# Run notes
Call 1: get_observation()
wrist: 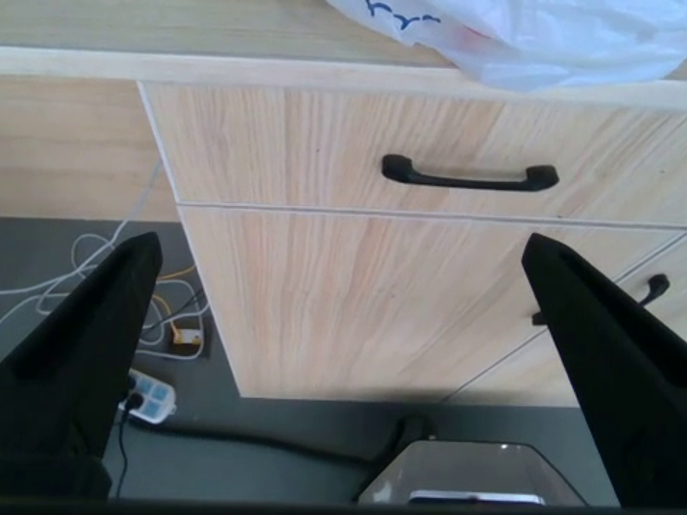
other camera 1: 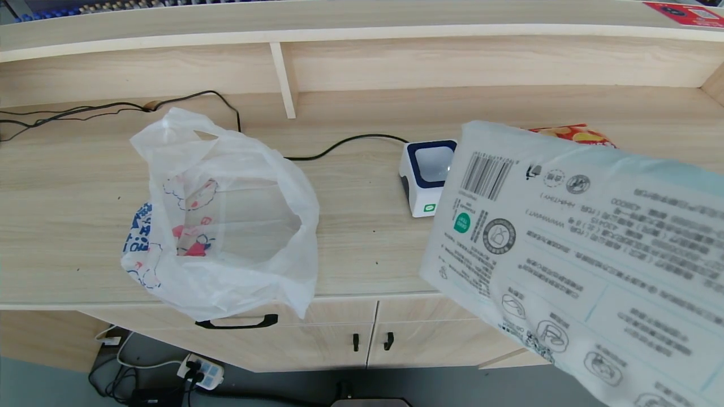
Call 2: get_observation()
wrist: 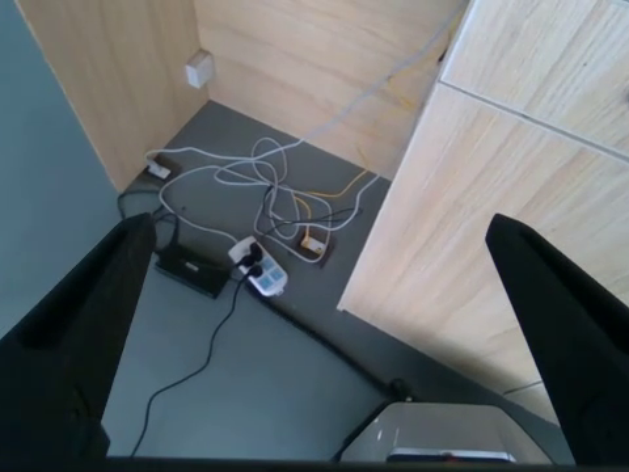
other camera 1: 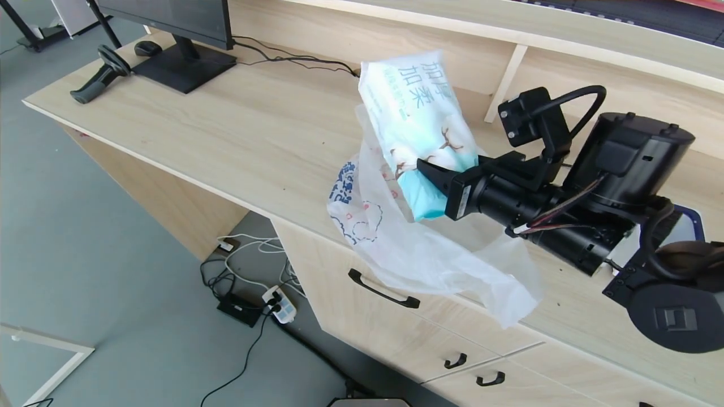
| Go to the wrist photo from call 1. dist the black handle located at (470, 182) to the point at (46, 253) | 1109 mm |
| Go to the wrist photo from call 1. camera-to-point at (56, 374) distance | 80 mm |
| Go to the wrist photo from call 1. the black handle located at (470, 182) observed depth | 353 mm |
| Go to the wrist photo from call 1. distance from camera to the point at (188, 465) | 974 mm |
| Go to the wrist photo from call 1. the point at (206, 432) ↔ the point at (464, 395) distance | 549 mm |
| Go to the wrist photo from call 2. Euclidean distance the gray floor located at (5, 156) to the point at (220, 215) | 695 mm |
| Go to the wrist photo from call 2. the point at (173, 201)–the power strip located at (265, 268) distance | 330 mm |
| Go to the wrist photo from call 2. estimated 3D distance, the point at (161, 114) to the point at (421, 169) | 878 mm |
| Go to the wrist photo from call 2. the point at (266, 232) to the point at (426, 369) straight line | 537 mm |
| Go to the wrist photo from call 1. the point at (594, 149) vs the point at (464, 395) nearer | The point at (594, 149) |
